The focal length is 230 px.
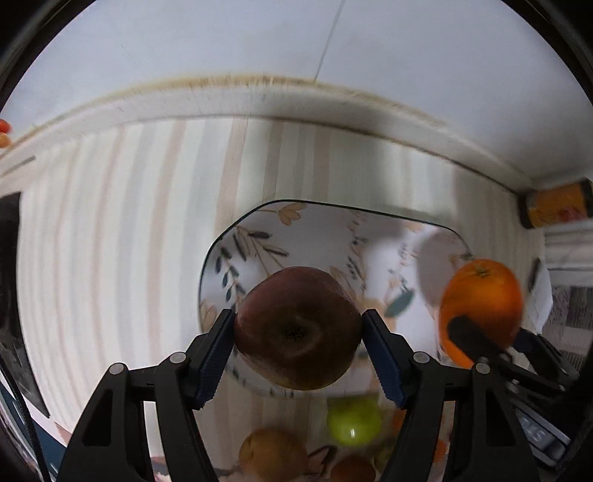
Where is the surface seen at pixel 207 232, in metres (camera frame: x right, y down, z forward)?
(-0.074, -0.016, 0.176)

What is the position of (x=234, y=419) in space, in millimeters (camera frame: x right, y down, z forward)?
(-61, 161, 169)

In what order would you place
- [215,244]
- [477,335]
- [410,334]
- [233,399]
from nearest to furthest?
[477,335]
[215,244]
[233,399]
[410,334]

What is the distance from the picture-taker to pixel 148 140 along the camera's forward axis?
6.63 inches

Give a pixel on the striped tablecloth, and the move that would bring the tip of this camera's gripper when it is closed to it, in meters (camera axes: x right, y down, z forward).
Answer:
(111, 230), offset (-0.177, -0.055, 0.030)

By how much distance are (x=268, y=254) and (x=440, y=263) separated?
165mm

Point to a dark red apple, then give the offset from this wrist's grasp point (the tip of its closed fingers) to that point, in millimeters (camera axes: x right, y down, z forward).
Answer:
(298, 327), offset (0, -3, -38)

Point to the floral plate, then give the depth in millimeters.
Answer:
[259,237], 164 millimeters

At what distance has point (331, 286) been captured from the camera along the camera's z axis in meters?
0.106

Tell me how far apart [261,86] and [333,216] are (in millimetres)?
121

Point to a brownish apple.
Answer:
(272, 456)

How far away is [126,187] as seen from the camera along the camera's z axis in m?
0.164

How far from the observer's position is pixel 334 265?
182mm

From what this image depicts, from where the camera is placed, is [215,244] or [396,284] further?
[396,284]

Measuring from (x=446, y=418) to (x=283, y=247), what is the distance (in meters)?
0.329

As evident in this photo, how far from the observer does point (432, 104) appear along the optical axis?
0.149 meters

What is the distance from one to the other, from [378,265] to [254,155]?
14.4cm

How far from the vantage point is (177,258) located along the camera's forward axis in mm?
171

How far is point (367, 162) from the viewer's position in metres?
0.200

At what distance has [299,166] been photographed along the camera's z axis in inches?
7.46
